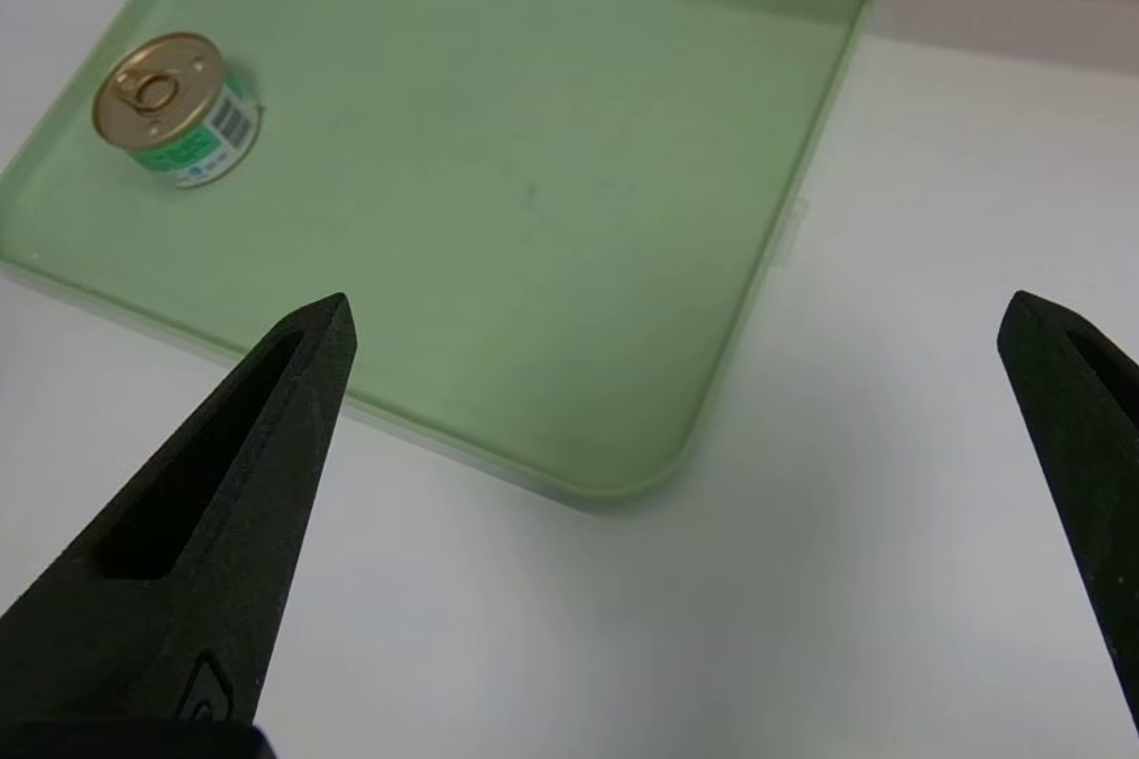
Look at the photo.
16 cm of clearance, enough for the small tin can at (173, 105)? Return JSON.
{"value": true}
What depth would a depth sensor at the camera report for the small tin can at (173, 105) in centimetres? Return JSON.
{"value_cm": 38.1}
